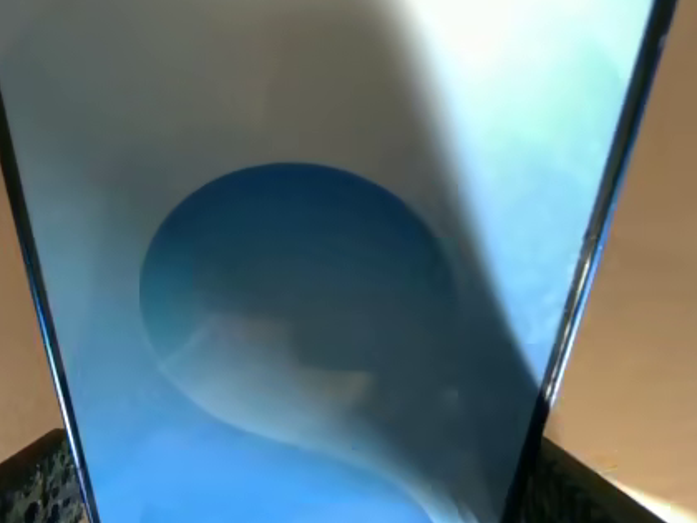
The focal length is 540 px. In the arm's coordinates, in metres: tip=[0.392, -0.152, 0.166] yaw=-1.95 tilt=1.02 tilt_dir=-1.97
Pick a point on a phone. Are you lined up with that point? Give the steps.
Phone: pixel (316, 148)
Going straight down, the gripper lands at: (296, 462)
Gap right in the image: about -0.002 m
Gap up in the image: about 0.056 m
Image right, in the arm's axes = (cos(yaw), sin(yaw)) = (cos(-1.95), sin(-1.95)) = (-0.370, -0.929)
Image up, in the arm's axes = (-sin(yaw), cos(yaw)) = (0.929, -0.370)
Move = gap right * image right + gap up * image up = -0.002 * (-0.370, -0.929) + 0.056 * (0.929, -0.370) = (0.053, -0.019) m
Goal = tip + move = (0.392, -0.152) + (0.053, -0.019) = (0.445, -0.171) m
Distance to move = sqrt(0.053^2 + (-0.019)^2) = 0.056 m
Lined up (within 0.02 m)? 0.056 >= 0.02, so no
